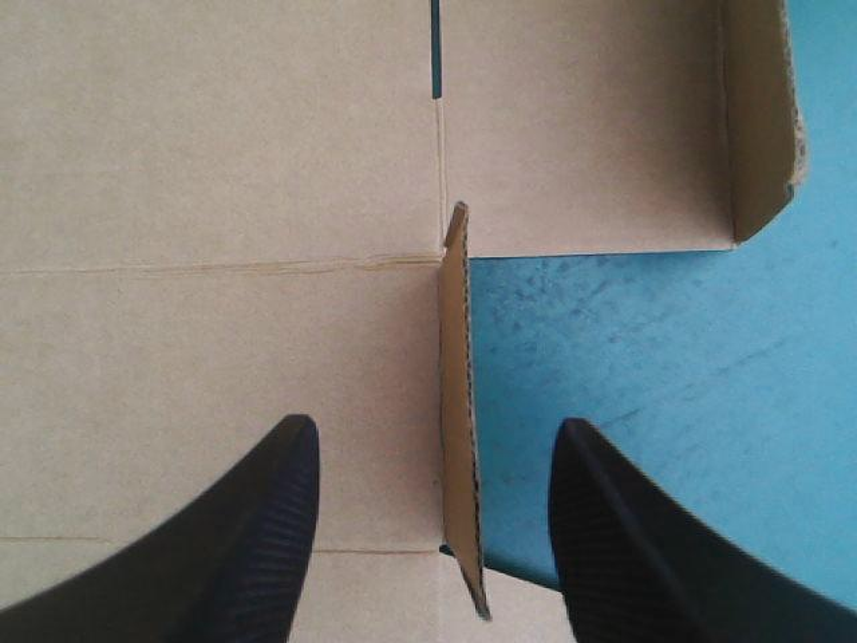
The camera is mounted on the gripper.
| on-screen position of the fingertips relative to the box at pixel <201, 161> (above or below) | Below. |
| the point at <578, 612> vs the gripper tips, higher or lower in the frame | Lower. |
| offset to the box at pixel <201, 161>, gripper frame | Left by 8.8 centimetres / up by 3.0 centimetres / forward by 15.2 centimetres. |
